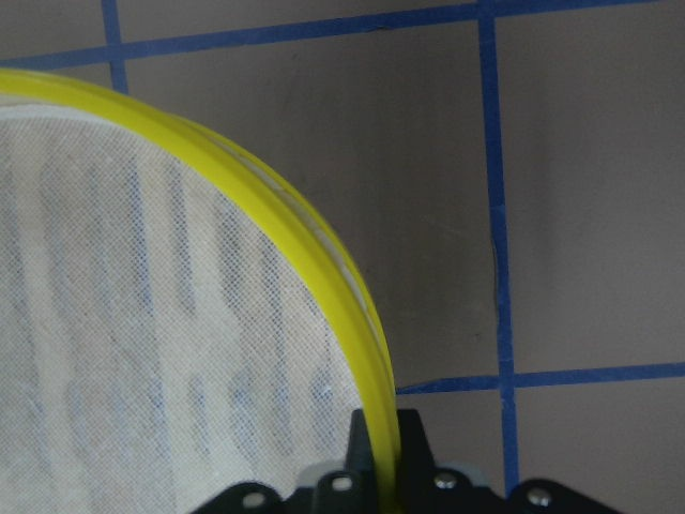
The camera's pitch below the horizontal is 80°.
